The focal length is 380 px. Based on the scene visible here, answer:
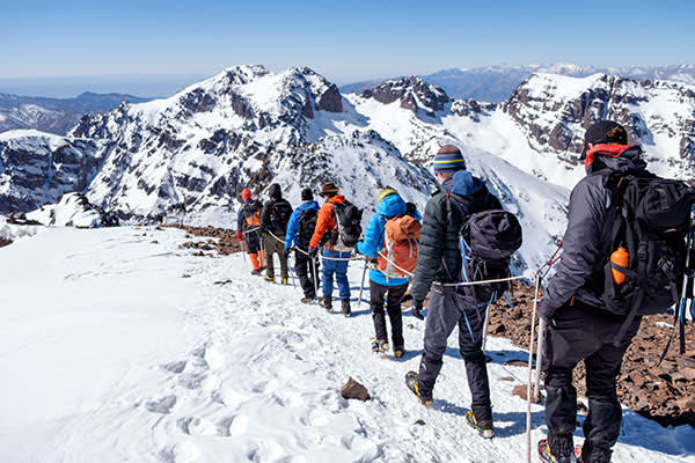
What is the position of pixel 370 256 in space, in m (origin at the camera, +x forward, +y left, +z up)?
(7.17, -0.42, -0.47)

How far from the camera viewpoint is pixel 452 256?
16.4 feet

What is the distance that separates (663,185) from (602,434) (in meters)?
2.58

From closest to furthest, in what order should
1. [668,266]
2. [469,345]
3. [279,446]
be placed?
[668,266] < [279,446] < [469,345]

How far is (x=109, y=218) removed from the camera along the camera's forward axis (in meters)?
41.7

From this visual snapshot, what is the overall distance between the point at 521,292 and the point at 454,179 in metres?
7.98

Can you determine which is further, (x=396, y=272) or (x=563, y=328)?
(x=396, y=272)

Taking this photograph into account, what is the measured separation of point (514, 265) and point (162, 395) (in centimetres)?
7931

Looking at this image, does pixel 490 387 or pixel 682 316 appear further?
pixel 490 387

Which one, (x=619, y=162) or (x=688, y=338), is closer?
(x=619, y=162)

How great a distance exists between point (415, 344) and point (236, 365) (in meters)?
3.61

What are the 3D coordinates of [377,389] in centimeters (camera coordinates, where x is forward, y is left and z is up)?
(575, -44, -238)

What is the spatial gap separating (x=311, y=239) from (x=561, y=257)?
23.1 feet

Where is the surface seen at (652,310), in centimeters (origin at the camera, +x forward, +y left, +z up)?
(357, -286, -74)

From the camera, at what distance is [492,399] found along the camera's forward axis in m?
5.67

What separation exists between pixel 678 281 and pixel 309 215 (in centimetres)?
812

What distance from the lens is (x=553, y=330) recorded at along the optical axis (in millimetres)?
4047

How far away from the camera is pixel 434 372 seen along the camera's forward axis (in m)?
5.29

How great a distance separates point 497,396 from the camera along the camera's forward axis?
5781 millimetres

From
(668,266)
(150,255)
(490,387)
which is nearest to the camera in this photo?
(668,266)

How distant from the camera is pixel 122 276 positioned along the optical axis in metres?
13.6

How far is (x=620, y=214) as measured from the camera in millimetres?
3492

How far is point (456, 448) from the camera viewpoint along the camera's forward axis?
4.55 meters
